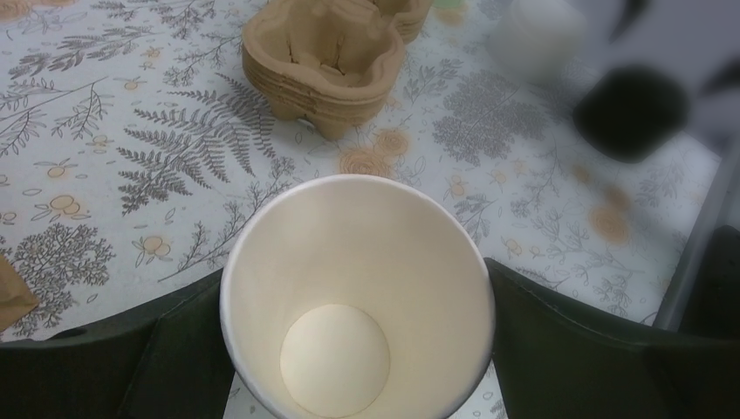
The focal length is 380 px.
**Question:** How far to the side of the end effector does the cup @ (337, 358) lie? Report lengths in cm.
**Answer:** Left by 1.2 centimeters.

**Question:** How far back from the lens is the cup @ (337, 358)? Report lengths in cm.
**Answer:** 15.2 centimeters.

